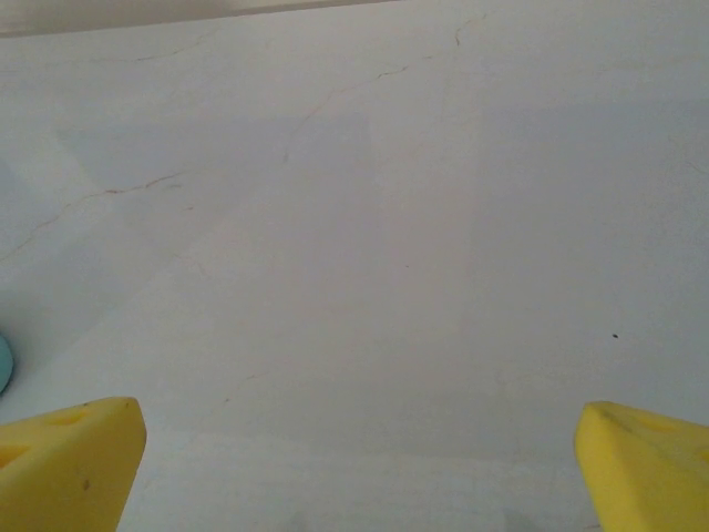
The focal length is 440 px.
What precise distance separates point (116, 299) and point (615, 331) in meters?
0.215

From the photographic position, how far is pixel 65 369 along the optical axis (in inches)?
7.30

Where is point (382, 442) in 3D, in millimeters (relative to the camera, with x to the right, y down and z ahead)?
(11, 61, 150)

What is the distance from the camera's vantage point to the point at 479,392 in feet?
0.511

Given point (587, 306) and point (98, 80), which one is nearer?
point (587, 306)

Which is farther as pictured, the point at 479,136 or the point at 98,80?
the point at 98,80

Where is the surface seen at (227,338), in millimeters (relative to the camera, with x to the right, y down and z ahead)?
(-53, 31, 184)

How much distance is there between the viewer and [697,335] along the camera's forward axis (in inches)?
6.19

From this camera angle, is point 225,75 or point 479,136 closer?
point 479,136

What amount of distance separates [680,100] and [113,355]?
31.6 cm

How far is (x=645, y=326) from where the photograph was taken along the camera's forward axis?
162 millimetres

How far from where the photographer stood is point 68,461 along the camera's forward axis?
7.1 cm

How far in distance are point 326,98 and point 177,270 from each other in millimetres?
151

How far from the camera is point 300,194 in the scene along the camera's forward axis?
23.2 cm

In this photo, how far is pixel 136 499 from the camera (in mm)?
149

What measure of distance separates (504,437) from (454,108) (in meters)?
0.191

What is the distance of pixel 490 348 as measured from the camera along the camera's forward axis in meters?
0.165

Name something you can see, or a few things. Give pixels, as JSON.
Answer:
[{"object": "blue case", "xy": [3, 367]}]
